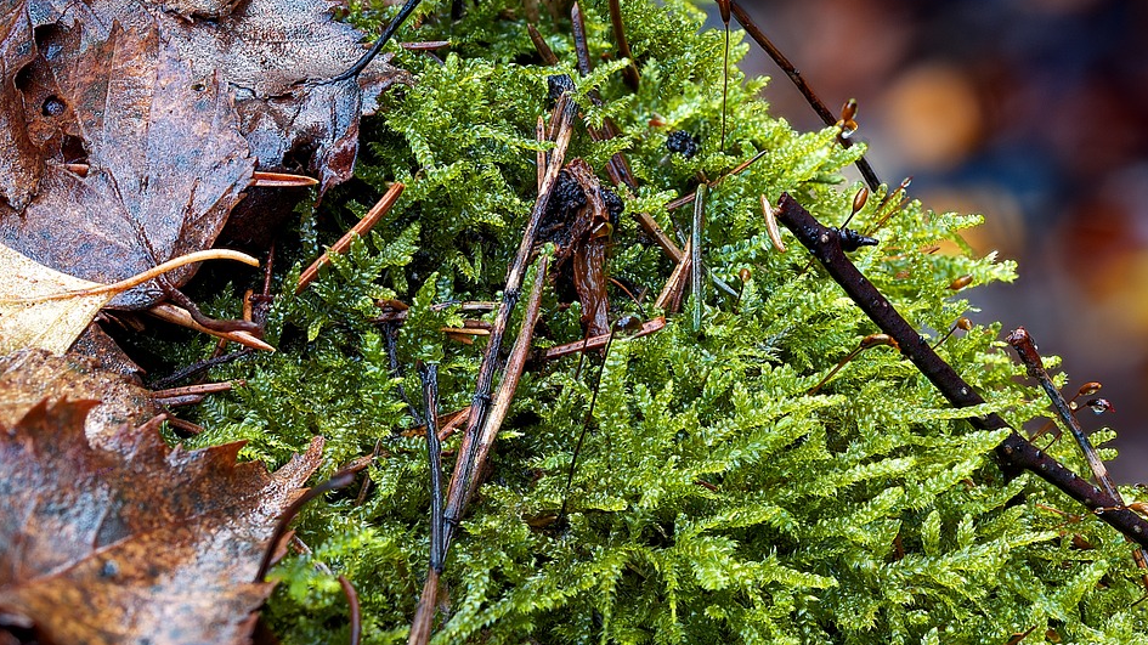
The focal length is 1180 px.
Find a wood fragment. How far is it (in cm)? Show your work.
Location: (350, 235)
Edge pixels: (295, 288), (403, 185)
Size in pixels = sqrt((403 - 295)^2 + (288 - 185)^2) = 149 px
Real size: about 1.9 cm
Distance from the camera = focal length * real size / size in pixels = 1180 * 1.9 / 149 = 15.0 cm
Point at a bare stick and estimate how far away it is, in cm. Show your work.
Location: (499, 326)
Edge pixels: (434, 564), (570, 97)
Size in pixels = sqrt((570 - 434)^2 + (564 - 97)^2) = 486 px
Real size: about 5.7 cm
Distance from the camera = focal length * real size / size in pixels = 1180 * 5.7 / 486 = 13.8 cm
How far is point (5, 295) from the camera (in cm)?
13.5
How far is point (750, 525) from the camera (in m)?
0.136
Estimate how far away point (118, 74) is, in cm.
15.5
